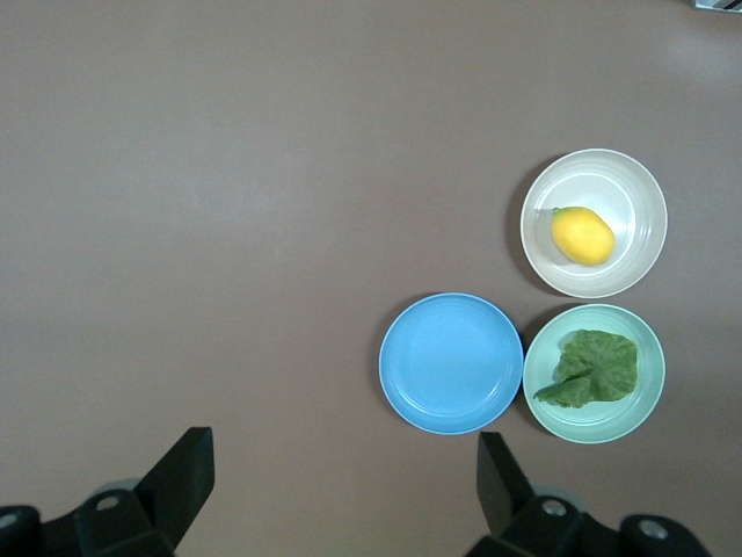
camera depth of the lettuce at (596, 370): 25 inches
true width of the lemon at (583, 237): 3 inches
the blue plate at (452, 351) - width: 8 inches
